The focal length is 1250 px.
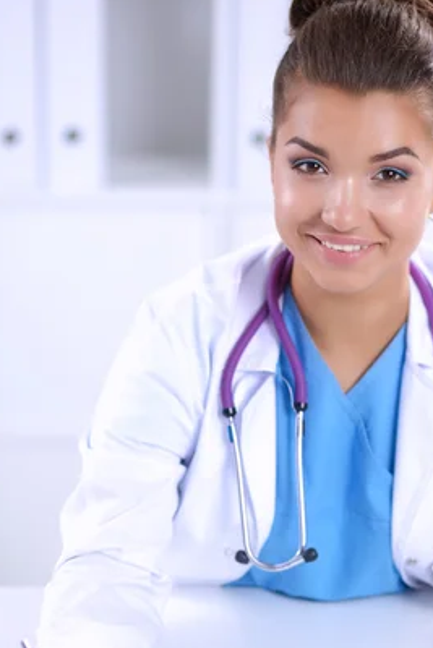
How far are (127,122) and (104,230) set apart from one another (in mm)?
299

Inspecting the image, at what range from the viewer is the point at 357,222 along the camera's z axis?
4.25 feet

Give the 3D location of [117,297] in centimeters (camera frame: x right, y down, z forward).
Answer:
(-23, -6, 289)

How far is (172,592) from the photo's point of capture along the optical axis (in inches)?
54.1

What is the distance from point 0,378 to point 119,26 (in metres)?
0.87

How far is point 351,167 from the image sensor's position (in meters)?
1.29

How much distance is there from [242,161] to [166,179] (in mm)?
223

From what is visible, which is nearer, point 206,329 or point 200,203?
point 206,329

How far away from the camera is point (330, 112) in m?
1.29

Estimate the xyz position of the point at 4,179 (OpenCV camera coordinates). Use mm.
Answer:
(-472, -322, 2816)

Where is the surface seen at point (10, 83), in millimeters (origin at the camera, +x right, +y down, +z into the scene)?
(-444, -519, 2742)

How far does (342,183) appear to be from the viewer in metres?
1.29

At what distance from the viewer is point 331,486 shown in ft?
4.64

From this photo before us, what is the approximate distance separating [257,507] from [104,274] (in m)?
1.57

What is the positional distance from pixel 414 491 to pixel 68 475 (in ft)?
5.39

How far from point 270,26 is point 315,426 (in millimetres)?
1484

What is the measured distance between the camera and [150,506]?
127 centimetres

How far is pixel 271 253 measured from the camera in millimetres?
1514

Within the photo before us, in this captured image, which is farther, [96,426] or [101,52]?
[101,52]

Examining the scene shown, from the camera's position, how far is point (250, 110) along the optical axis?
277 cm
